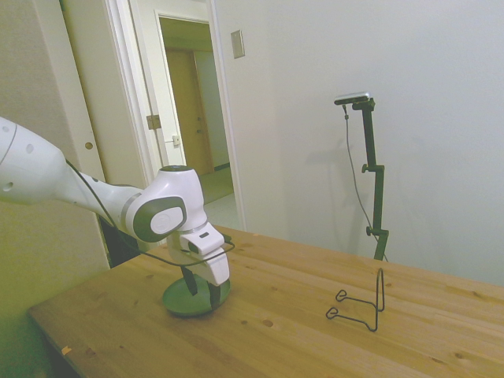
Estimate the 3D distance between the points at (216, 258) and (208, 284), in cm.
9.5
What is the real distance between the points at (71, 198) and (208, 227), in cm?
27.0
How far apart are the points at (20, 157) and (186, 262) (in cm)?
41.9
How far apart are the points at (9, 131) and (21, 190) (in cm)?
7.7
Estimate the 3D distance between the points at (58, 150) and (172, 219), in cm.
22.1
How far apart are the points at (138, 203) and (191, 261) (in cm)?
20.6
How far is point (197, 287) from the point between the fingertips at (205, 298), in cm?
4.3
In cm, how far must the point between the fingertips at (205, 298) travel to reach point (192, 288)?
4.4
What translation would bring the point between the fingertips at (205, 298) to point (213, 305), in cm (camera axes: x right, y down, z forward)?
2.5, -0.2, -4.7
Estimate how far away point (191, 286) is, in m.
0.783
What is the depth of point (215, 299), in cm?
72.1
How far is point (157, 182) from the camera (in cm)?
60.7
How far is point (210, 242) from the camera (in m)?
0.644
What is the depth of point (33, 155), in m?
0.415
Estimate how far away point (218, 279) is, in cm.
65.0
